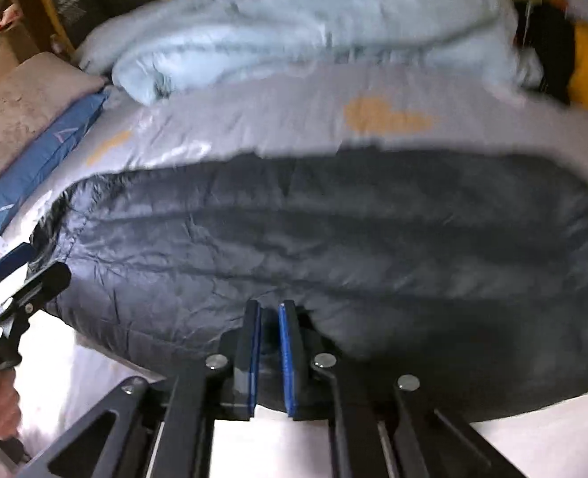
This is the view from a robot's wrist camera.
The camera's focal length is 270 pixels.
<question>Pixel (103, 325) vs pixel (146, 397): is the first one farther from the camera?</question>
<answer>yes</answer>
<question>distance from pixel (103, 325) to pixel (293, 77)?</question>
<answer>roughly 52.7 cm</answer>
<question>Depth reading at pixel (293, 77)?</question>
<answer>roughly 48.1 cm</answer>
<question>What is the distance between the camera and pixel (451, 125)?</question>
<answer>roughly 31.0 cm</answer>
<question>Please identify which of pixel (262, 458) and pixel (184, 402) is nearest the camera.</question>
<answer>pixel (184, 402)</answer>
<question>From the camera, how far is pixel (72, 333)?</question>
<answer>roughly 21.9 cm</answer>
<question>Please compute the straight-line distance between pixel (146, 397) and pixel (262, 458).</question>
<answer>roughly 13.0 cm</answer>
